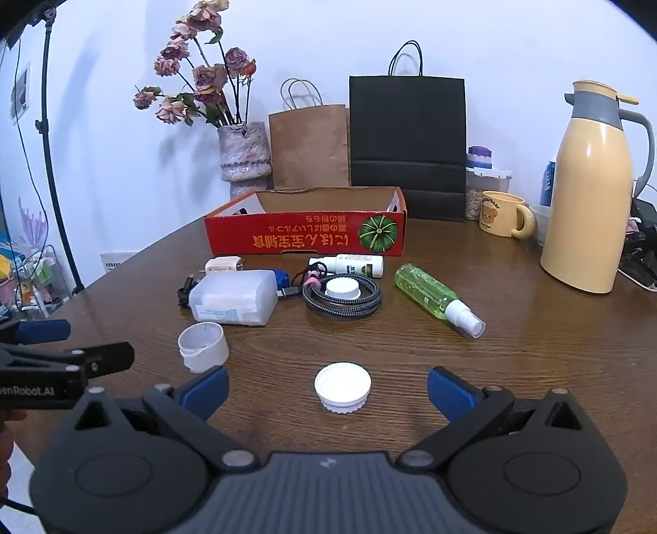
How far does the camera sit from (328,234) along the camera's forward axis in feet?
1.504

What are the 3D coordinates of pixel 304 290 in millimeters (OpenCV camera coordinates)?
(-29, -7, 343)

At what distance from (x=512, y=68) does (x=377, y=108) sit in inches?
15.50

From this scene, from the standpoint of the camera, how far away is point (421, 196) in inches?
24.59

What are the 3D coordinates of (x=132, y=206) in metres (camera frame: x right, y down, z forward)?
(-0.766, -0.352, 0.973)

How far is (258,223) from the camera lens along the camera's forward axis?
465 millimetres

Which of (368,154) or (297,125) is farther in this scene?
(297,125)

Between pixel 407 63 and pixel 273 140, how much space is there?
40.1 centimetres

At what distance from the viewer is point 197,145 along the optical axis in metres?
0.803

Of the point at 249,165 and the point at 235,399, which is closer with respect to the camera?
the point at 235,399

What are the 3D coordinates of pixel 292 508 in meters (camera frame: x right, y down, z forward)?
(-0.006, 0.036, 0.042)

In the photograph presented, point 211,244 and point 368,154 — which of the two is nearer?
point 211,244

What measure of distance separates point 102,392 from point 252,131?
732 mm

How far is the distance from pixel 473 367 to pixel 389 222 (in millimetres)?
257

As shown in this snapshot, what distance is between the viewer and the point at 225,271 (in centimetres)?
36.7

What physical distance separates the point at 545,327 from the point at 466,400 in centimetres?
27.3

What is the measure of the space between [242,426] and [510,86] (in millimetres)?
864

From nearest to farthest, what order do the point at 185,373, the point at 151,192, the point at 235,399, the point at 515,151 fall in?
the point at 235,399 < the point at 185,373 < the point at 515,151 < the point at 151,192

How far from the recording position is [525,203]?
66.5 centimetres

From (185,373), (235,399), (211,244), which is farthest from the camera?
(211,244)

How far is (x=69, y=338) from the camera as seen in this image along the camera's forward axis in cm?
30.3

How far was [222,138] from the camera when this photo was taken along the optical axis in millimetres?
653

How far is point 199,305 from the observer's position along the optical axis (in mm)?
307
